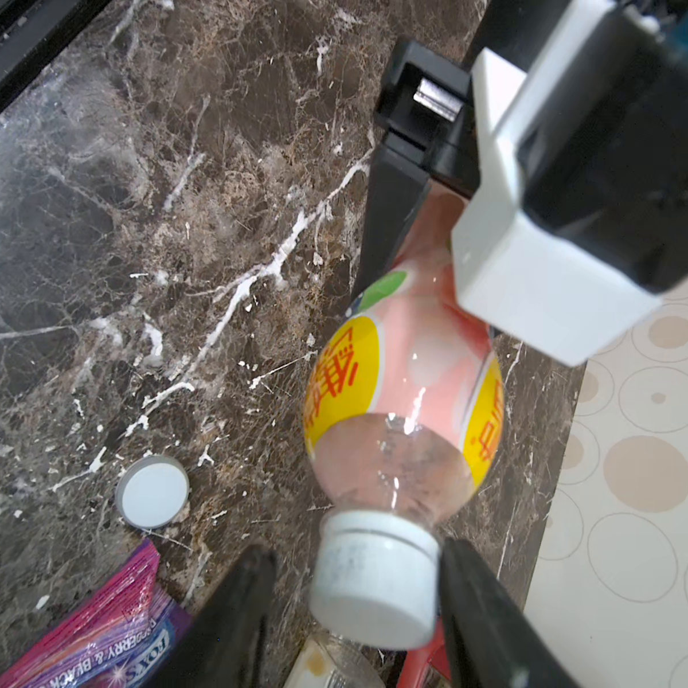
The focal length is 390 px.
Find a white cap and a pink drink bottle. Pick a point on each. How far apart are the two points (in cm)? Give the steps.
White cap: pixel (376, 569), depth ≈ 8.4 cm
Pink drink bottle: pixel (403, 411), depth ≈ 10.0 cm
Gap in the image plane ≈ 3.1 cm
Depth gap = 10.0 - 8.4 = 1.6 cm
Distance = √(gap in the image plane² + depth gap²) = √(3.1² + 1.6²) = 3.5 cm
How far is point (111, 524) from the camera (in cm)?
23.6
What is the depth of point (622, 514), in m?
0.559
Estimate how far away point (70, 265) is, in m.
0.221
